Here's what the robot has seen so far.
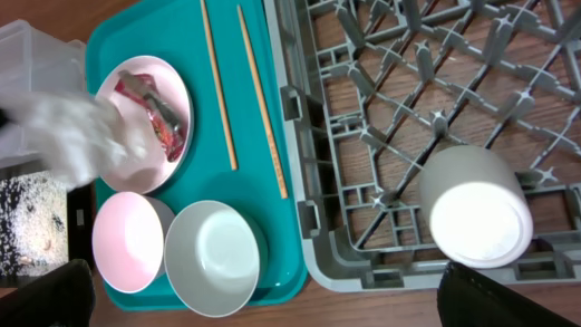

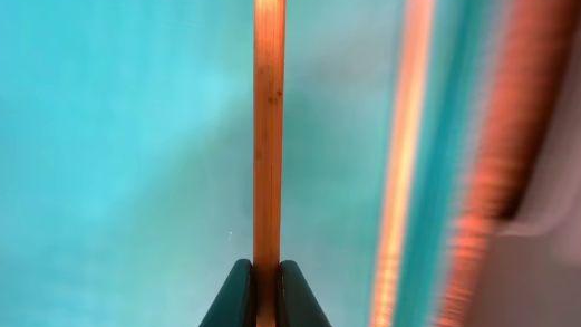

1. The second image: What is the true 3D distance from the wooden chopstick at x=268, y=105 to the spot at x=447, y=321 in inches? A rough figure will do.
about 7 inches
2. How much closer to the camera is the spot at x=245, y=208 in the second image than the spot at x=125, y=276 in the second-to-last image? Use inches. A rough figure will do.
9 inches
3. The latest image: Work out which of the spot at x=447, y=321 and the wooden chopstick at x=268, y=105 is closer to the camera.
the wooden chopstick at x=268, y=105
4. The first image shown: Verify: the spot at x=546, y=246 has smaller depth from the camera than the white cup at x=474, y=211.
no
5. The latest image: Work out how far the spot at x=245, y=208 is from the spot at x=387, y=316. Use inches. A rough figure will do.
about 4 inches
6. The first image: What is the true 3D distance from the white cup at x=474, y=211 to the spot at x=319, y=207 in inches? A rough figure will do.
about 4 inches
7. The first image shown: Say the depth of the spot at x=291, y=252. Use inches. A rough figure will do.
about 15 inches
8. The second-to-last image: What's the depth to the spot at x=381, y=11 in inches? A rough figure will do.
about 14 inches
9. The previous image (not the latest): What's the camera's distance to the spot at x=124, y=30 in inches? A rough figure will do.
about 20 inches
